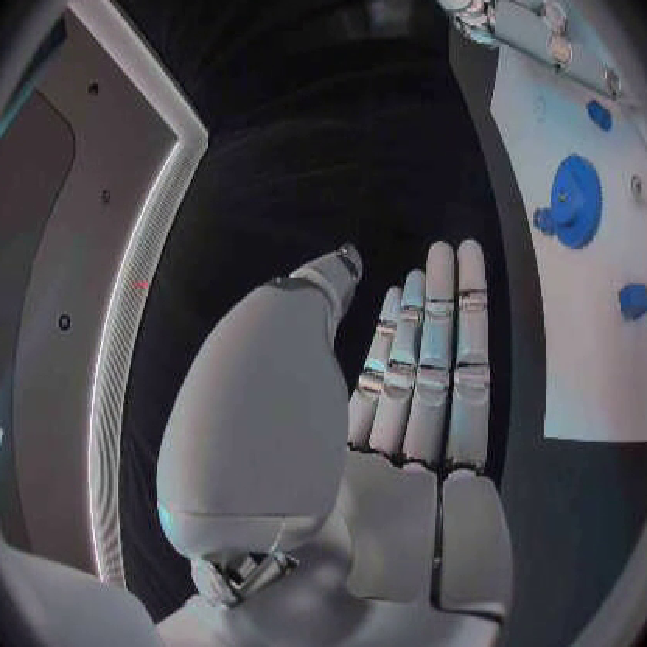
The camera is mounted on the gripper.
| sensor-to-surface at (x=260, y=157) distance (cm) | 87.2 |
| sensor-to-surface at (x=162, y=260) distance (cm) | 99.8 |
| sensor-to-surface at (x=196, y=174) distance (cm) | 115.2 |
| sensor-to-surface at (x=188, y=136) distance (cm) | 114.9 |
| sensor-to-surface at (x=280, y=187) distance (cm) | 74.4 |
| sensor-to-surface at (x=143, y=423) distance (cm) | 74.1 |
